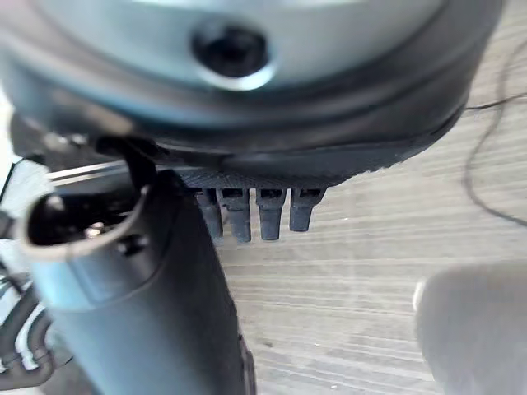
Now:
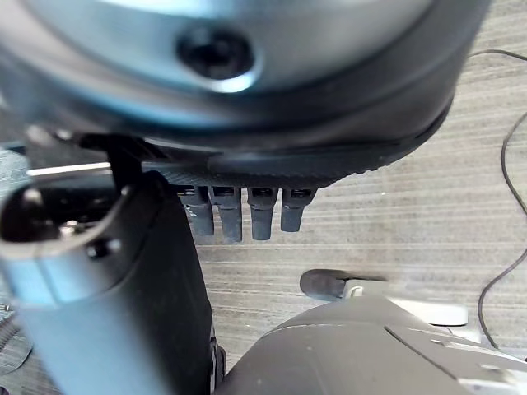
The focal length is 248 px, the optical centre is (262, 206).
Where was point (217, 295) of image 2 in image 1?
hidden
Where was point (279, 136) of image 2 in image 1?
on the gripper
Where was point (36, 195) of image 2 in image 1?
moved
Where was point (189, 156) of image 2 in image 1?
on the gripper
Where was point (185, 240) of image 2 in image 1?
on the gripper
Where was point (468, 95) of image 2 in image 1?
hidden
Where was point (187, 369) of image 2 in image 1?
on the gripper
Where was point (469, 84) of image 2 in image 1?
hidden
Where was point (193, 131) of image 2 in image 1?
on the gripper
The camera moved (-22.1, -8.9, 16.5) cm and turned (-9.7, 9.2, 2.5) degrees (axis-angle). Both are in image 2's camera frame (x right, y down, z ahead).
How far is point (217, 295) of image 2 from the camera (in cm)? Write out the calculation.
Match in image 1: hidden, so can't triangulate
Depth ~ 61.0 cm
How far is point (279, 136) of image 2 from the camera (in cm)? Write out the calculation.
Match in image 1: it moves with the camera, so can't triangulate
Depth ~ 5.8 cm
